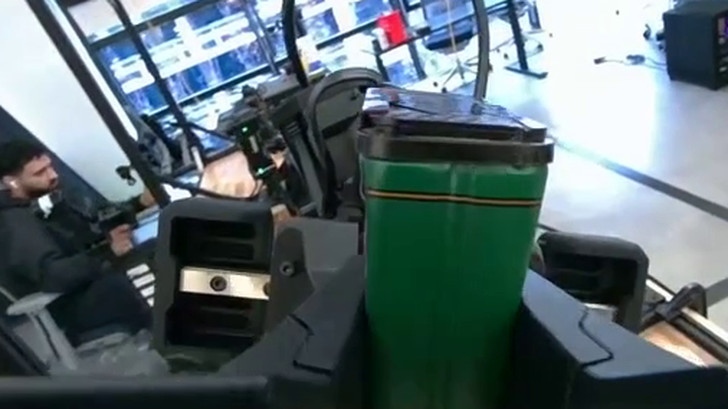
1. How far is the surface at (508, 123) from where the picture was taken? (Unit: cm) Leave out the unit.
7.3
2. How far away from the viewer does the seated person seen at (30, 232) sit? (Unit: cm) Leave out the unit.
190.5
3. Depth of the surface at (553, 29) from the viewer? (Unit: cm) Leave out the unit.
432.3
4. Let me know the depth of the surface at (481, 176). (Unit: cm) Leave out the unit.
7.0
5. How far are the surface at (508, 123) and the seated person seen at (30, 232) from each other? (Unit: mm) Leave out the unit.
2269
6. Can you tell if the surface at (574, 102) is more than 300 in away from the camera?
nope
